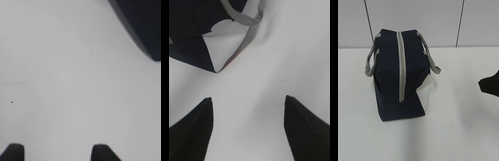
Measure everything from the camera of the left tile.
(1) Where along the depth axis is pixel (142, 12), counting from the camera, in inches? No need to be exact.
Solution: Maybe 17 inches.
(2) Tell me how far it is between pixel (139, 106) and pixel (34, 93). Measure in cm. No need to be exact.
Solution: Straight line: 13 centimetres.
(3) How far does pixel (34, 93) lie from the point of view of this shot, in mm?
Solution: Depth: 388 millimetres.
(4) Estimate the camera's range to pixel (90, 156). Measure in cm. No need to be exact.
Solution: About 35 centimetres.
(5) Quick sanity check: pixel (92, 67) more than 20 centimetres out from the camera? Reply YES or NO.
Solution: YES
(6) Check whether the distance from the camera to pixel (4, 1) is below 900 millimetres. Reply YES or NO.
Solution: YES
